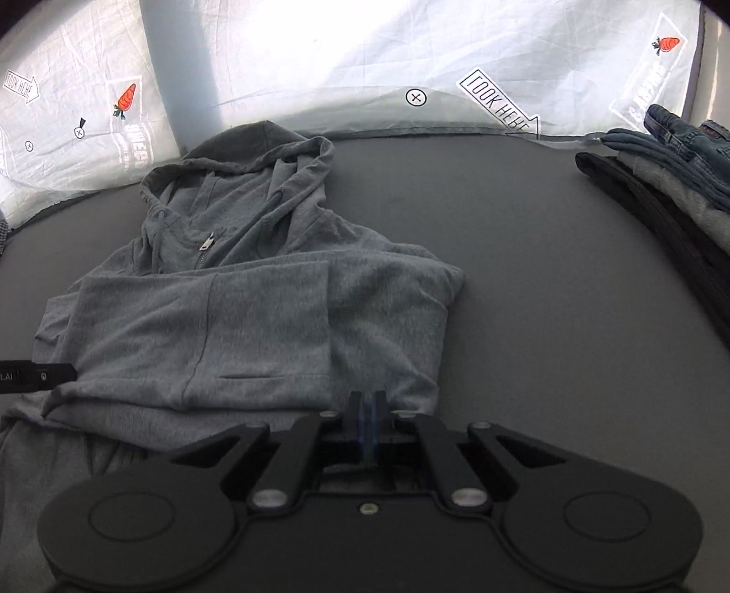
The z-distance from the camera to the printed white sheet at 365,55 is 339 mm.
The z-distance from the camera to point 121,96 is 345 mm.
The z-distance from the camera to point 200,424 is 129 mm.
The z-distance from the camera to point 320,34 is 307 mm.
The z-distance from the camera to point 480,43 is 322 mm.
The z-distance from the camera to point 420,53 is 339 mm.
The depth of point 287,105 is 388 mm.
